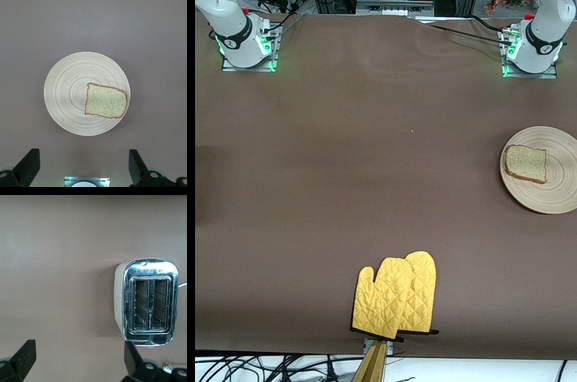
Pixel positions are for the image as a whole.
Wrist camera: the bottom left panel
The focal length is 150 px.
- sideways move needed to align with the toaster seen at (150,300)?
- Something like 7.0 in right.
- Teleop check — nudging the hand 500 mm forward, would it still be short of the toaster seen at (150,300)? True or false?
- False.
